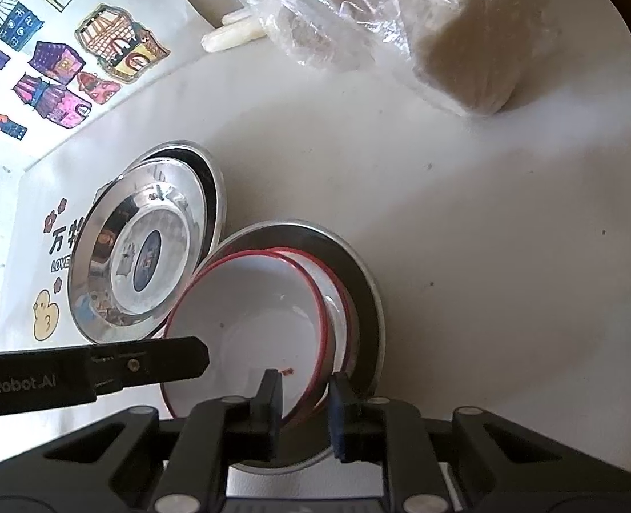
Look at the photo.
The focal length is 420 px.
The vector from pixel column 486, row 149 to the broad bare stretch at column 526, row 285 has a length of 85 millimeters.
From the camera's viewpoint, the farther of pixel column 451, row 132 and the broad bare stretch at column 526, row 285 is pixel column 451, row 132.
The difference in camera distance, pixel column 13, row 440 minus pixel column 160, row 201, is 51 millimeters.
